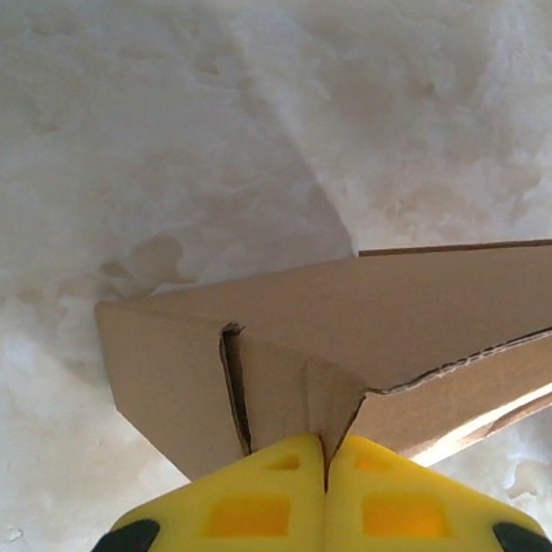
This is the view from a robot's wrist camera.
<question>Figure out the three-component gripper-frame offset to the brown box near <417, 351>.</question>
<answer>Right by 16 mm; up by 16 mm; forward by 11 mm.</answer>
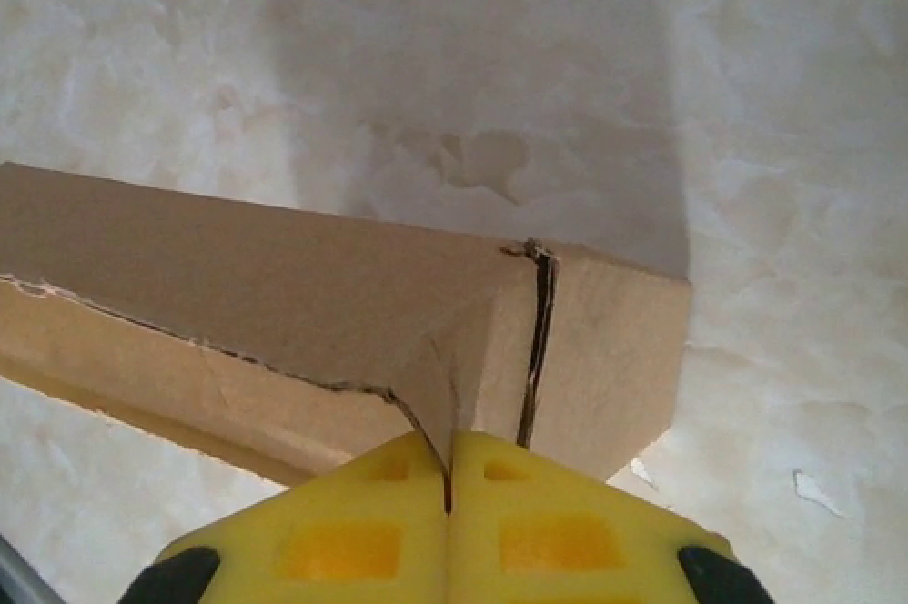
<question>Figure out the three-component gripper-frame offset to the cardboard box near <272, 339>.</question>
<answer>Left by 23 mm; up by 15 mm; forward by 8 mm.</answer>
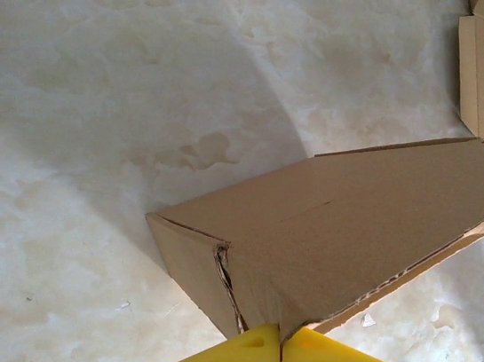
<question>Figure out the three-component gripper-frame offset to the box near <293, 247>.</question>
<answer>Right by 4 mm; up by 13 mm; forward by 28 mm.</answer>
